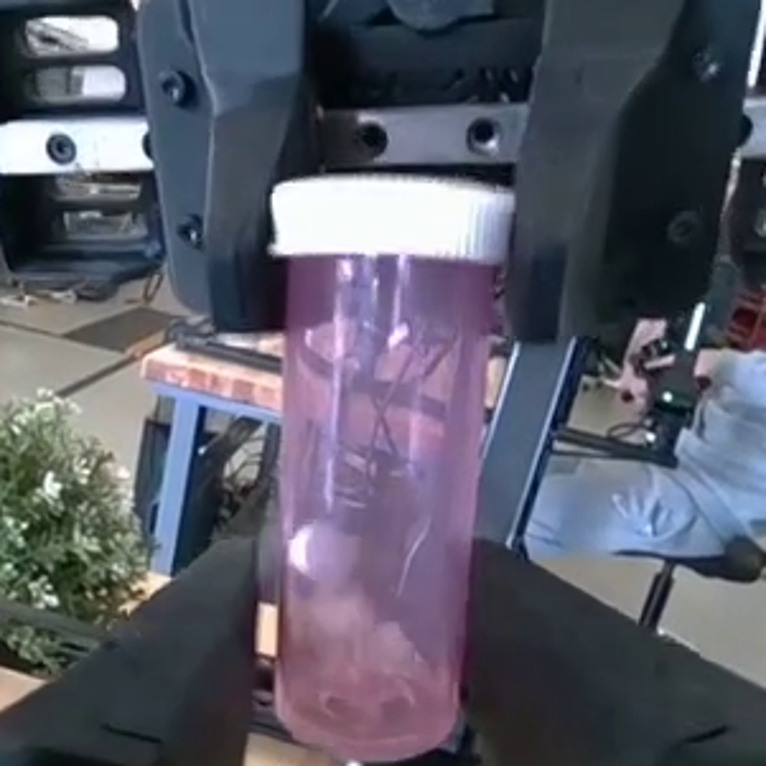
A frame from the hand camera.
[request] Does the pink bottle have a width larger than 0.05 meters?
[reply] No
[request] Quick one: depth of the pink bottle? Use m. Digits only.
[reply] 0.089
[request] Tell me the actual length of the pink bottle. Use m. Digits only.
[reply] 0.069
